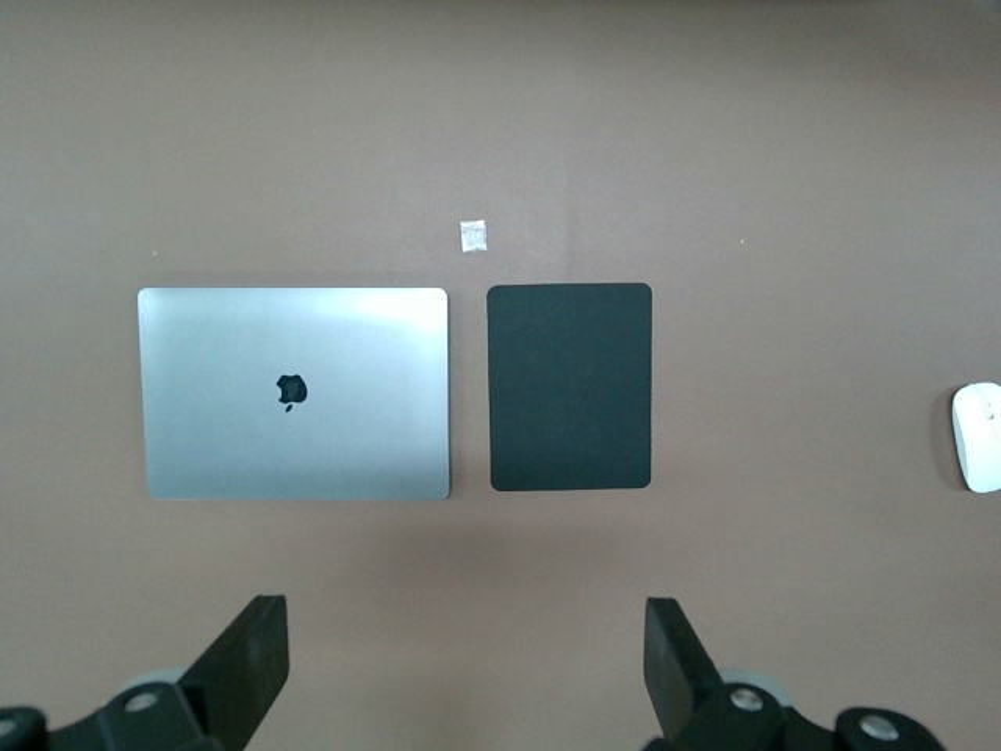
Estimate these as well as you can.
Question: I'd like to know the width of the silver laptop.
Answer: 207 millimeters

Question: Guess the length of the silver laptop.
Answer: 304 millimeters

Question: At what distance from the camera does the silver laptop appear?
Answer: 595 millimeters

